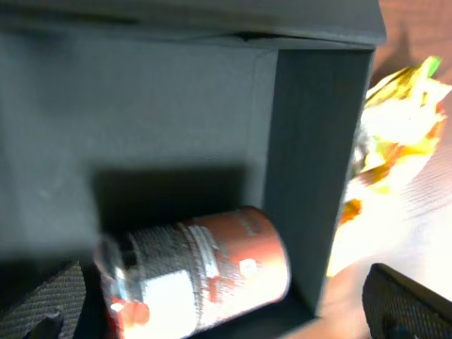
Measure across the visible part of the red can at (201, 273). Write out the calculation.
Physical size ≈ 10.4 cm
Edges: (106, 296), (285, 254)
Size in pixels = √((285 - 106)² + (296 - 254)²) = 184 px
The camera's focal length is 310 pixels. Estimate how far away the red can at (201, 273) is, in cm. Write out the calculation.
Distance = focal length × physical size / size in pixels = 310 × 10.4 / 184 = 17.5 cm
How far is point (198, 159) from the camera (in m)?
0.210
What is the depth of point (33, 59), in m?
0.149
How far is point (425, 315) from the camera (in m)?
0.067
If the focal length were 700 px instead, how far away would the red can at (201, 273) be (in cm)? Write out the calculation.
Distance = focal length × physical size / size in pixels = 700 × 10.4 / 184 = 39.6 cm
